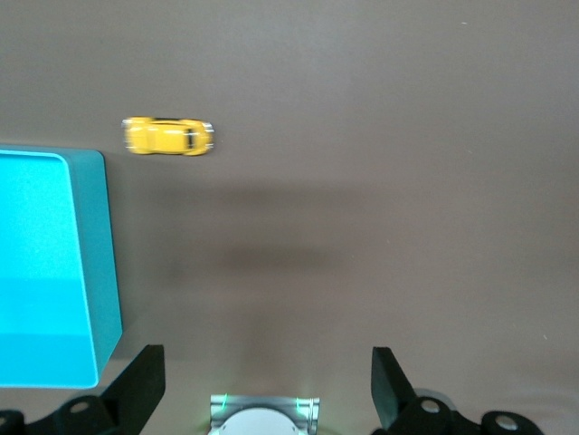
1. Pick the farther one: the spot at (414, 418) or the spot at (181, 270).
spot at (181, 270)
2. Could you tell me how far apart the spot at (476, 223) and the spot at (243, 277) really are? [centimeters]
36.5
3. does the bin at (100, 255) exceed 80 centimetres in distance from the camera
No.
4. Does the spot at (476, 223) lie farther from the camera than the spot at (80, 250)?
Yes.
5. How far away does the spot at (2, 210) sit from the point where this was shot? [centimeters]
49.9
6. From the camera's point of view, is the spot at (243, 277) more than 30 centimetres away?
Yes.
7. camera to the spot at (357, 363) distance pls
[centimeters]
60.7
8. Estimate the true distance between the spot at (414, 418) and the bin at (100, 255). [centimeters]
47.6
